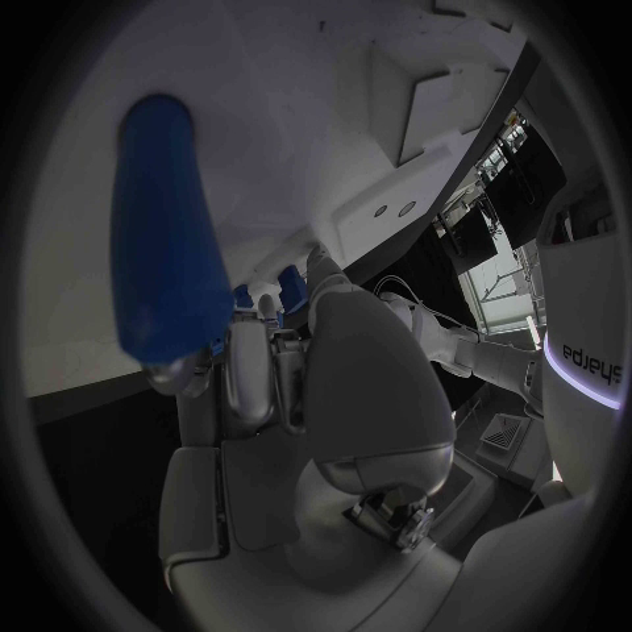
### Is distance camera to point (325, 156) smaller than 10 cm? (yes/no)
yes

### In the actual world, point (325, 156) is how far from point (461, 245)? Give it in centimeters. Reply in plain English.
Measured point to point, point (325, 156) and point (461, 245) are 161.1 cm apart.

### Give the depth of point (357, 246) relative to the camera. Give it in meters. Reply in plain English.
The distance from the camera to point (357, 246) is 0.200 m.

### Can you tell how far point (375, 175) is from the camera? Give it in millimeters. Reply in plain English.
In this image, the depth of point (375, 175) is roughly 101 mm.

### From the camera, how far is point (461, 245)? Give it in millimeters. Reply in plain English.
In camera coordinates, point (461, 245) has a depth of 1070 mm.

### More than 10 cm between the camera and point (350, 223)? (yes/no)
yes

